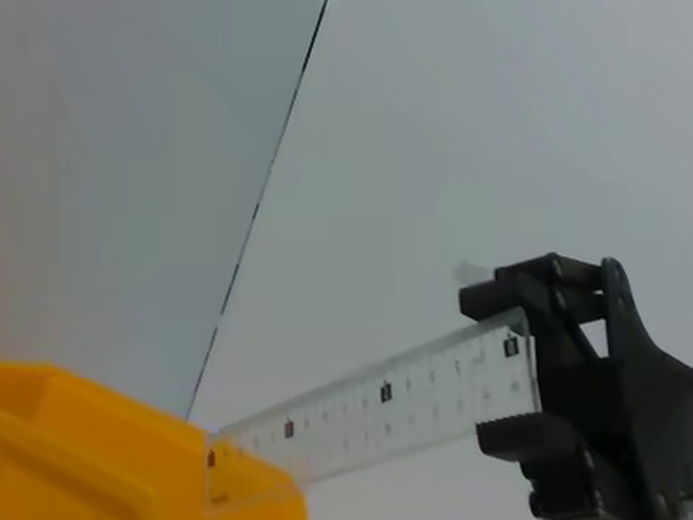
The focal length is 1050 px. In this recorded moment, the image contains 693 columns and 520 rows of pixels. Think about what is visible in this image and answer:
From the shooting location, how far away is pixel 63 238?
677 mm

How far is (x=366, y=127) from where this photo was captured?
911 mm

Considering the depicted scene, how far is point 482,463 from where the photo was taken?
0.860 m

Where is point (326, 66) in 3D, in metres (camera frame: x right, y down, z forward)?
(-0.017, -0.170, 0.926)

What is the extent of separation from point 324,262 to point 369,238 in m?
0.044

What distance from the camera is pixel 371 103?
91.2 centimetres

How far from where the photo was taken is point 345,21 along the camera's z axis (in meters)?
0.925

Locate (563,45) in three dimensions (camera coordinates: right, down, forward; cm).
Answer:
(17.5, -17.4, 87.4)

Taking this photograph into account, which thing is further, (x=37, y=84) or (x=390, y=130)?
(x=390, y=130)

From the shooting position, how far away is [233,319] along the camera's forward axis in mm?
926

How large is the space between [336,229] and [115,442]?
13.78 inches

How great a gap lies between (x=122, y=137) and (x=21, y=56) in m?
0.125

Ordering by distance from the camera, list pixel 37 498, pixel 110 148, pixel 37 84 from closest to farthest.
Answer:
pixel 37 498 → pixel 37 84 → pixel 110 148

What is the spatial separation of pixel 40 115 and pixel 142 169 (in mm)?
128

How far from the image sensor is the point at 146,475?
60.0cm

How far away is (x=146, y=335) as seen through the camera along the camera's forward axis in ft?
2.684

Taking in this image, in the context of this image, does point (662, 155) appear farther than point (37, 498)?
Yes
